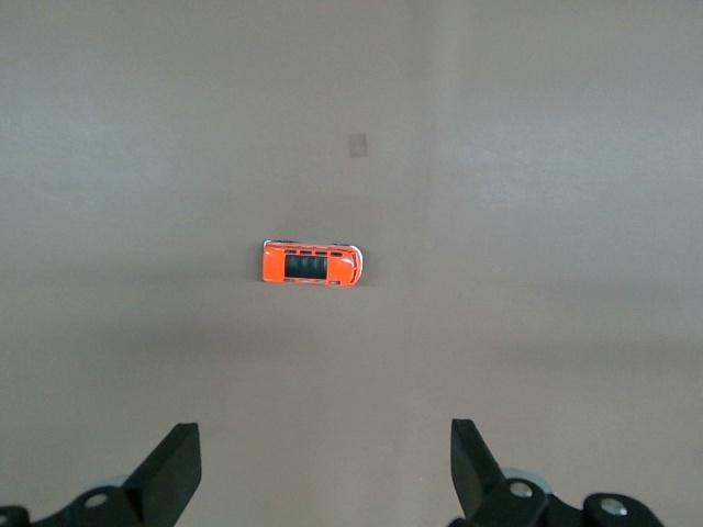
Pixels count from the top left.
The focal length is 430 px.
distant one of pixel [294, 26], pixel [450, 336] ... Pixel [450, 336]
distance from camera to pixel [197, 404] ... 578mm
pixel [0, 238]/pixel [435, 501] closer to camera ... Pixel [0, 238]
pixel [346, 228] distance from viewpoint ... 545mm
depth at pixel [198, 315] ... 557mm
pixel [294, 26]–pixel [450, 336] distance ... 434mm
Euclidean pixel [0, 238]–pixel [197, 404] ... 323mm
